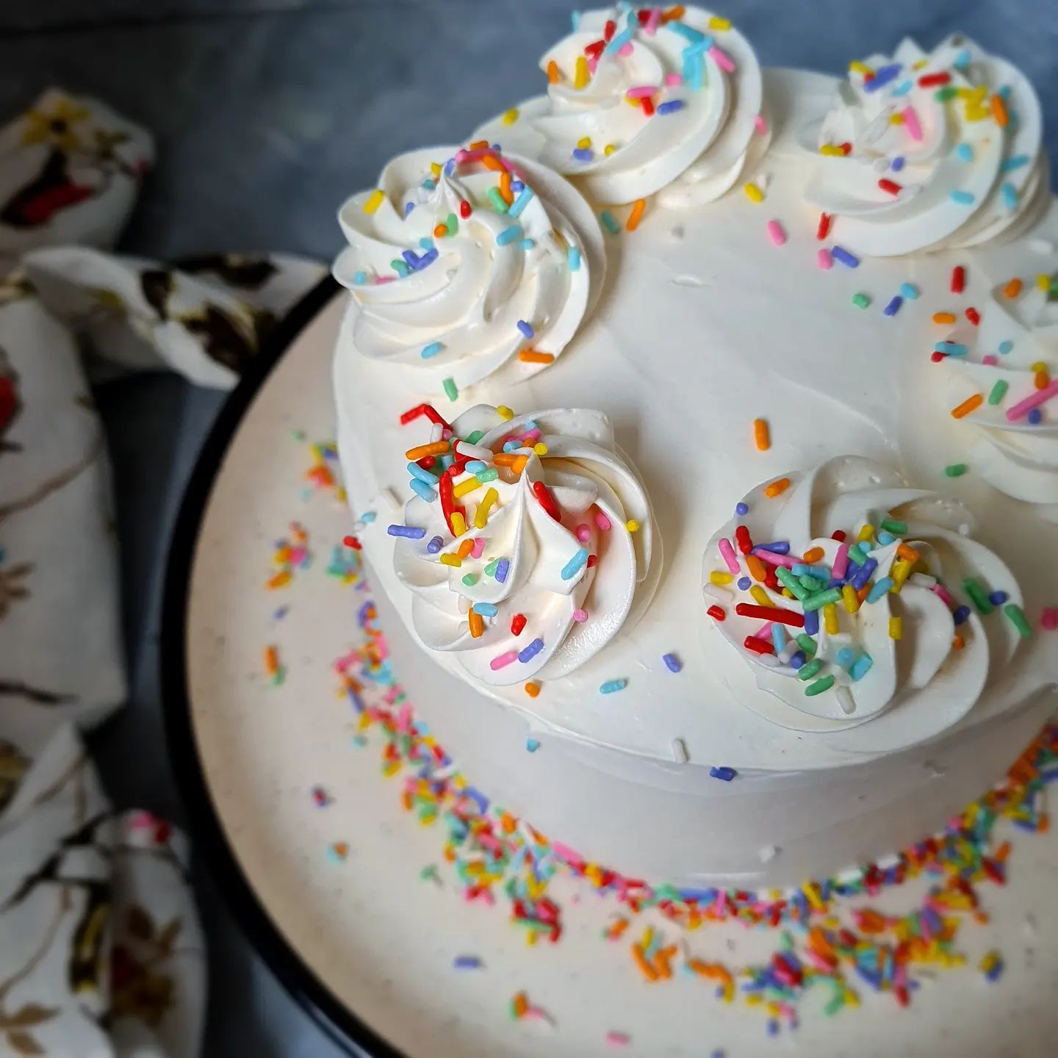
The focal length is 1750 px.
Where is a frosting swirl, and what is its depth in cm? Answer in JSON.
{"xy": [861, 596], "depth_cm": 28.1}
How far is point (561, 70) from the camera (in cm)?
34.1
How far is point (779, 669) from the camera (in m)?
0.280
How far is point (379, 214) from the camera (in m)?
0.327
